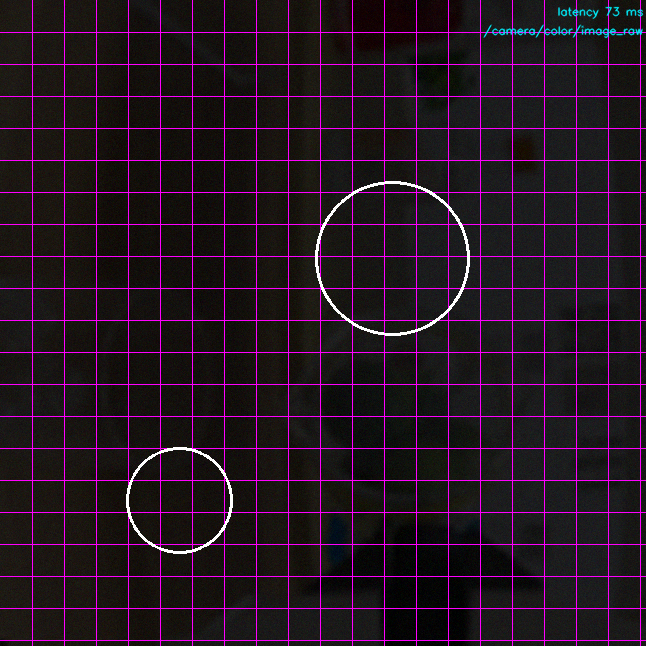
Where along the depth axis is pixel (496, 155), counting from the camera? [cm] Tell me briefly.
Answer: Its depth is about 23 centimetres.
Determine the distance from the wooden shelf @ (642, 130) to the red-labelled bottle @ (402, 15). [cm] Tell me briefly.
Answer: approx 14 centimetres
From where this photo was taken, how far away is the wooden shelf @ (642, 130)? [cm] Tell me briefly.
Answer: Somewhere near 25 centimetres.
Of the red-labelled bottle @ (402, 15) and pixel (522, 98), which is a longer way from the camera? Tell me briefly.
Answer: Looks like pixel (522, 98).
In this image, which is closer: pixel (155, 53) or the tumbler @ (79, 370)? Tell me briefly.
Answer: It looks like the tumbler @ (79, 370) is nearer.
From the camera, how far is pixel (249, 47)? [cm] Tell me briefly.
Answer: Estimated at 49 centimetres.
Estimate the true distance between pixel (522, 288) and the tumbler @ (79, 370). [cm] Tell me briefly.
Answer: Roughly 194 centimetres.
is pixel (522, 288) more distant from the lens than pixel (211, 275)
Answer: yes
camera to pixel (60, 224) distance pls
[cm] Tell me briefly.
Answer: Estimated at 29 centimetres.
